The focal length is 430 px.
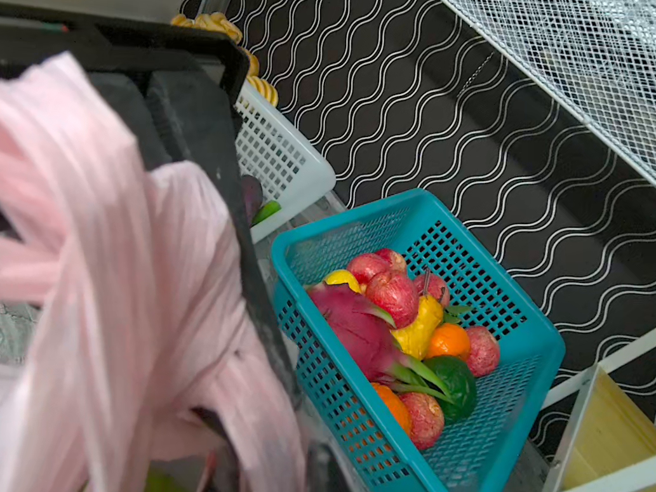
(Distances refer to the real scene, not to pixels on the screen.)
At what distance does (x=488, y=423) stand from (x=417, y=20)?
49.8 cm

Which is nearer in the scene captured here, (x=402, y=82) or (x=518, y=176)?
(x=518, y=176)

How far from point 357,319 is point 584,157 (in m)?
0.344

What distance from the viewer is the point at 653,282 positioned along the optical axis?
1.739ft

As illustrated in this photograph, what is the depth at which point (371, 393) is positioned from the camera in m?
0.342

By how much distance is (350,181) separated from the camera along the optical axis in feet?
2.388

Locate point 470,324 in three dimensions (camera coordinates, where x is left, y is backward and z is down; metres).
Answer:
(-0.195, -0.632, 0.101)

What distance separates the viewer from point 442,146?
0.634 meters

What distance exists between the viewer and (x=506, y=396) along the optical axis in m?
0.495

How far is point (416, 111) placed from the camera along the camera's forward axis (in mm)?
644

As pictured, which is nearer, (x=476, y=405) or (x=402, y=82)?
(x=476, y=405)

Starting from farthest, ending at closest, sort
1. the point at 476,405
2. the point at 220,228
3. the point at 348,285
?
the point at 476,405, the point at 348,285, the point at 220,228

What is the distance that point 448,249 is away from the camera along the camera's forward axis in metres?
0.634

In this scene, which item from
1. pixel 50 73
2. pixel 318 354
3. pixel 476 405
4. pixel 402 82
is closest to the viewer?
pixel 50 73

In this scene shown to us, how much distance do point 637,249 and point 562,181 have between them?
0.104 m

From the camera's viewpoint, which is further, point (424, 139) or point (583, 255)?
point (424, 139)

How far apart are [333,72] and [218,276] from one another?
0.681 meters

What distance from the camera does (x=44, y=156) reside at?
6.0cm

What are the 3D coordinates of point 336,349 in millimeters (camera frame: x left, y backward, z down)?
(-4, -350, 77)

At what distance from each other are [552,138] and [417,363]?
0.316 m

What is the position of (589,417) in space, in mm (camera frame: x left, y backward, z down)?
(-212, -387, 131)

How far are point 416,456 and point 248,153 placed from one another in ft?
1.250

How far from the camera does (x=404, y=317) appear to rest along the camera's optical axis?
18.68 inches
